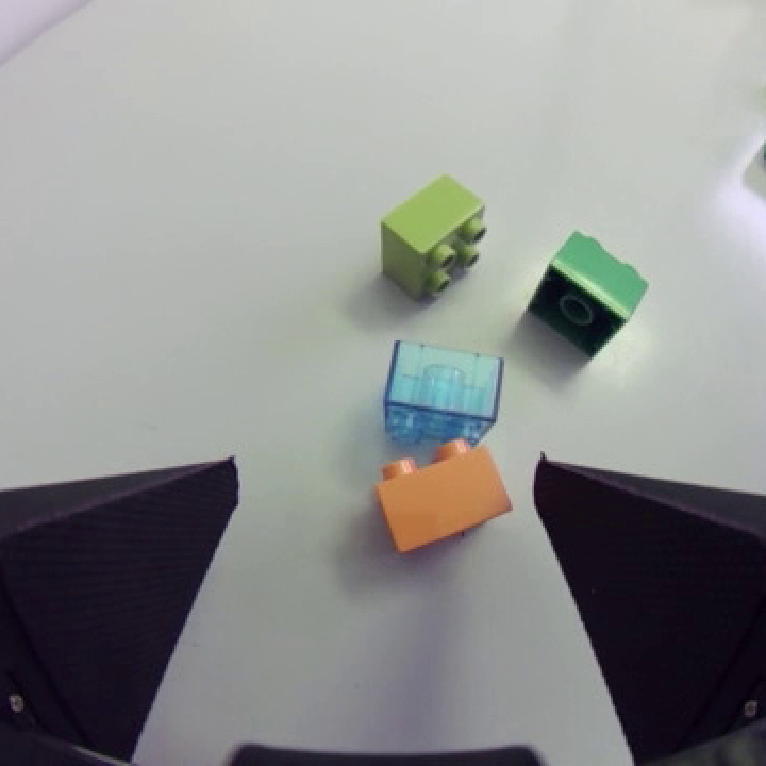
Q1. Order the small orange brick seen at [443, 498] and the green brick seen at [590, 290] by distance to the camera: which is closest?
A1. small orange brick

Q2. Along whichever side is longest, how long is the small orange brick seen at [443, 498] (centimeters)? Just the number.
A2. 3

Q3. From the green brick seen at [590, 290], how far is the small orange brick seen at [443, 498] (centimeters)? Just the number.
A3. 8

